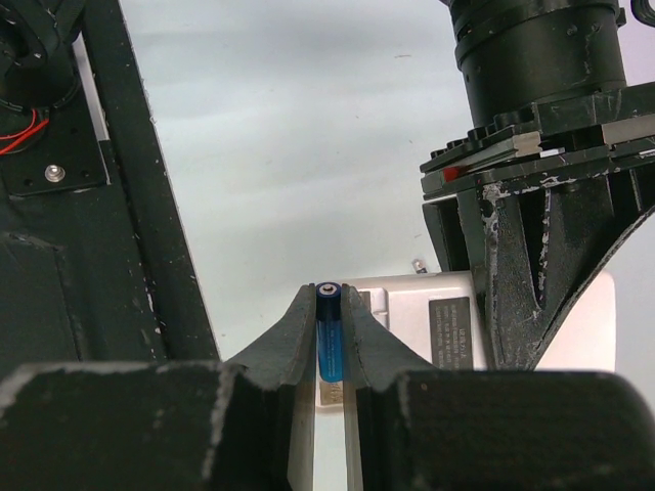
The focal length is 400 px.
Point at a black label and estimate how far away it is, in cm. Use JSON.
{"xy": [451, 312], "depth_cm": 16.4}
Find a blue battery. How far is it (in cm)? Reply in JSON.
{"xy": [329, 292], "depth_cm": 14.0}
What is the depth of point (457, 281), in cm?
16.7
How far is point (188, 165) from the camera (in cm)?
37.6
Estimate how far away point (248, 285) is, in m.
0.37
